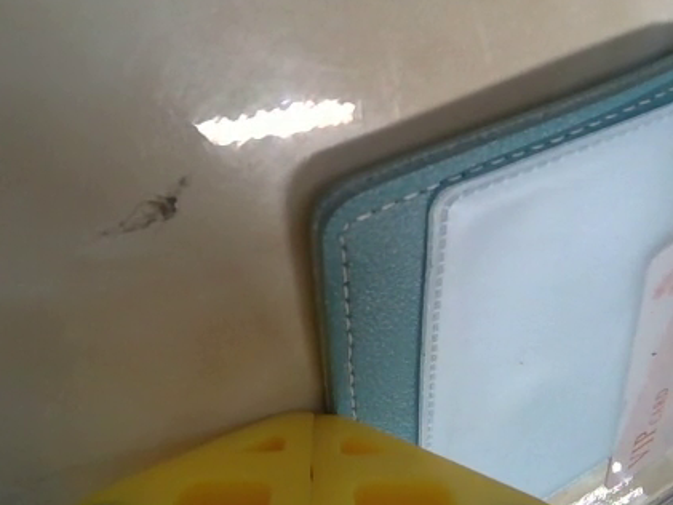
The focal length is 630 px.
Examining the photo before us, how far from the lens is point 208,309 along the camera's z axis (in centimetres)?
7.0

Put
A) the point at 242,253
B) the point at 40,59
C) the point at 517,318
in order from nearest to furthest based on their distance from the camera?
the point at 40,59 → the point at 242,253 → the point at 517,318

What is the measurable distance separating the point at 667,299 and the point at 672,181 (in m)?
0.029

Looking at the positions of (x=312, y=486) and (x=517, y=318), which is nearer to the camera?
(x=312, y=486)

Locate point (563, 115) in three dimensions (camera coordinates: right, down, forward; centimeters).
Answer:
(2.8, -1.7, 7.7)

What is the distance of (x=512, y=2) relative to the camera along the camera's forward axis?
6.8 cm

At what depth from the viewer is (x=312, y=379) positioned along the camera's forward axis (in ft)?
0.288

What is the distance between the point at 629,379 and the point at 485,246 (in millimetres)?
66

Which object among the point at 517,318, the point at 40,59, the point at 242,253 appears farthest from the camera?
the point at 517,318

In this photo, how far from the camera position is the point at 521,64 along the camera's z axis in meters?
0.075

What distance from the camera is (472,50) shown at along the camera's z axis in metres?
0.069

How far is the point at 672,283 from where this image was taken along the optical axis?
0.113m

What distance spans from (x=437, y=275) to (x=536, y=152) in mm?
19

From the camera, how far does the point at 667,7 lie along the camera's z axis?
83 mm

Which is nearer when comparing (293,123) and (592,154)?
(293,123)

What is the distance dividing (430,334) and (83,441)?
46mm

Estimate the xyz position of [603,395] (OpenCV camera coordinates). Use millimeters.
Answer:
(53, 28, 128)

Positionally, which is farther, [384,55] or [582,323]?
[582,323]

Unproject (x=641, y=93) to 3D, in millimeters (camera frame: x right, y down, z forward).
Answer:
(40, -21, 82)

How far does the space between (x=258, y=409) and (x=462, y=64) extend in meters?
0.051

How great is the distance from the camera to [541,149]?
7.8cm

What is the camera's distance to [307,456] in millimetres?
77

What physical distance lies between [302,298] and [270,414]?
20mm
